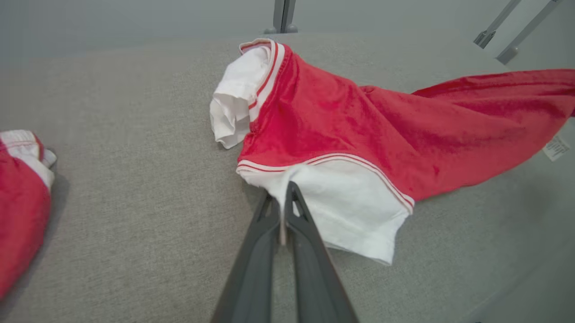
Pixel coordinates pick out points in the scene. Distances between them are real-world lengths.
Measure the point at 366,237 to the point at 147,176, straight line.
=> 20.1 cm
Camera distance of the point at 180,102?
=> 26.3 cm
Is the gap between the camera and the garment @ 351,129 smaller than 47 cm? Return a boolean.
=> True
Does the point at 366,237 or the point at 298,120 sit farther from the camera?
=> The point at 298,120
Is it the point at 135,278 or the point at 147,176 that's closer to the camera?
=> The point at 135,278
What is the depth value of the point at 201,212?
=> 20.0 cm
